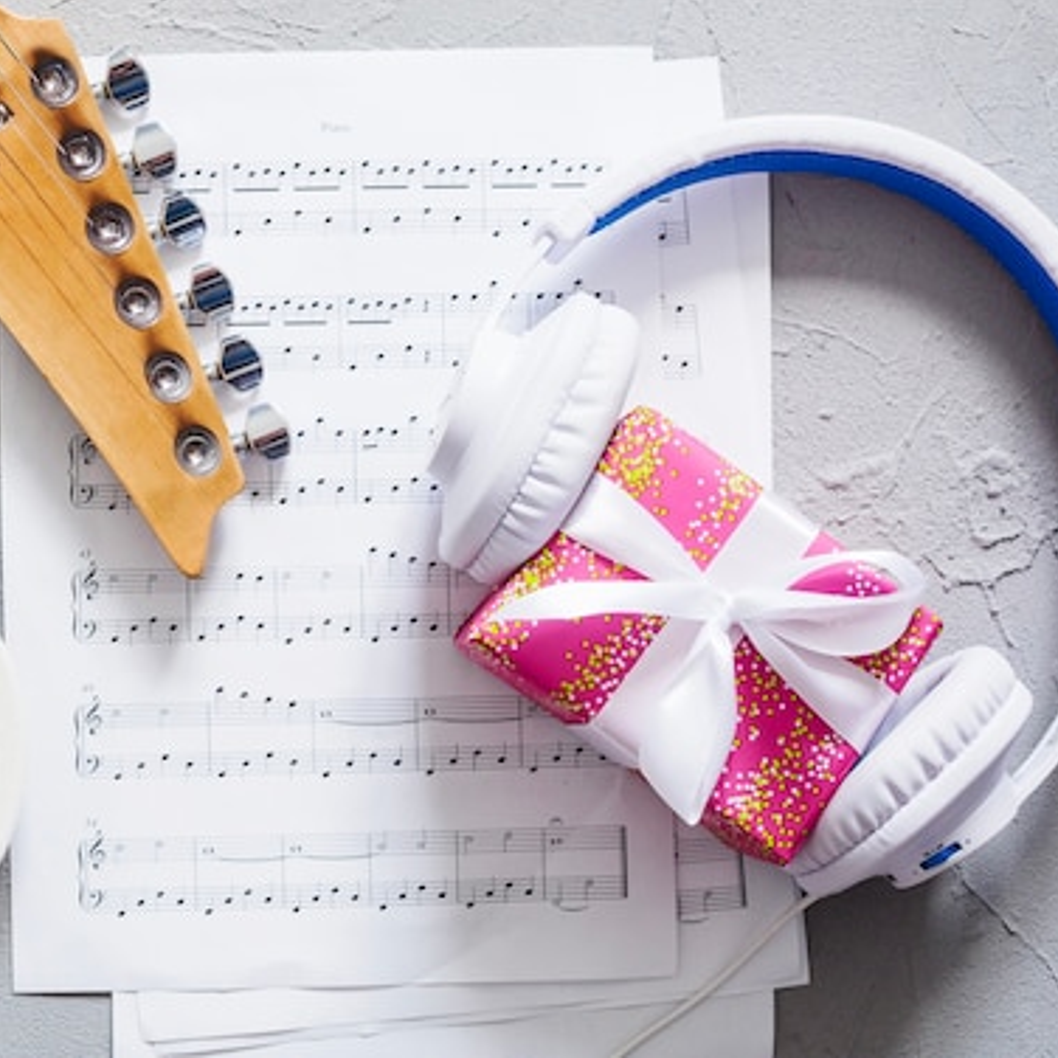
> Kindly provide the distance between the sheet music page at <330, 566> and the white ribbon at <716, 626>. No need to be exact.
The vector from the sheet music page at <330, 566> to the white ribbon at <716, 626> has a length of 126 mm.
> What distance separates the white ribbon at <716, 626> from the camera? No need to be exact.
The distance between the lens and the white ribbon at <716, 626> is 795 mm.
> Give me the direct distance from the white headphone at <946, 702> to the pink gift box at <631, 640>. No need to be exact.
Measured in 3D, the distance from the white headphone at <946, 702> to the pink gift box at <631, 640> is 93 mm.
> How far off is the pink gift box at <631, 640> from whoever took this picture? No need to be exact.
From where the picture was taken, the pink gift box at <631, 640> is about 800 mm away.
